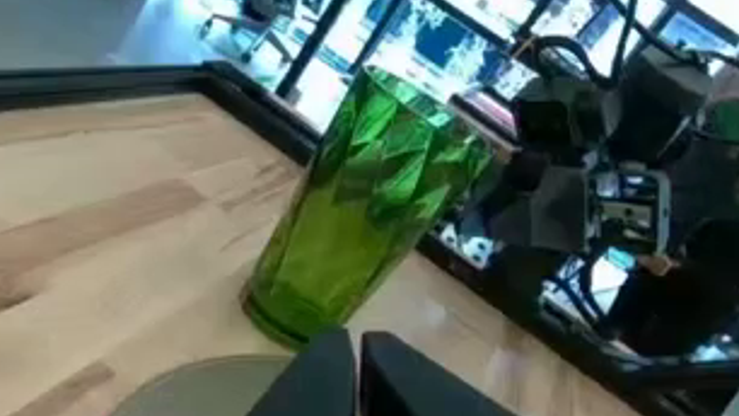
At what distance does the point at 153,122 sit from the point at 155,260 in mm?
221

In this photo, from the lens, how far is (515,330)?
29.54 inches

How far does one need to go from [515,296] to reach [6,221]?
509mm

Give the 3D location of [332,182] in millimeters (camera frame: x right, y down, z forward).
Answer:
(-23, -14, 449)

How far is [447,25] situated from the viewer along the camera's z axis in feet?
13.690

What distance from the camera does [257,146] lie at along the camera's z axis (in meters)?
0.761

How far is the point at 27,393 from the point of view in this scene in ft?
1.016

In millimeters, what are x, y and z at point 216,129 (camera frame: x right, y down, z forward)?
(-146, -74, 730)

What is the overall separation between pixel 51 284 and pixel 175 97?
385mm

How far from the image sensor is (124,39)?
4111 millimetres

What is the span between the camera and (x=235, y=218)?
1.911 ft

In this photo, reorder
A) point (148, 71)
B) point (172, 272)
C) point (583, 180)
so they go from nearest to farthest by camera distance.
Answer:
point (172, 272) < point (583, 180) < point (148, 71)

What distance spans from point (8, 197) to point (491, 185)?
1.127 feet

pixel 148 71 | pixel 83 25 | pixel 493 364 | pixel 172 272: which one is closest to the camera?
pixel 172 272

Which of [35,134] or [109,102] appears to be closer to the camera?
[35,134]

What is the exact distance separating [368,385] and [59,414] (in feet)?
0.854

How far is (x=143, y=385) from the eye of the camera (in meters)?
0.360

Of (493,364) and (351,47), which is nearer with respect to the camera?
(493,364)

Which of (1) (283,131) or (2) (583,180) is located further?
(1) (283,131)

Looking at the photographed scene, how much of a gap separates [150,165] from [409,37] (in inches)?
147.93

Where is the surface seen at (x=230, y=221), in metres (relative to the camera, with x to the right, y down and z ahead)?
(-0.104, 0.010, 0.575)

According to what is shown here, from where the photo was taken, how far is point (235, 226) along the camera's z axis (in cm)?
57.0

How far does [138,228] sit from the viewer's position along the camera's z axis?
0.481m
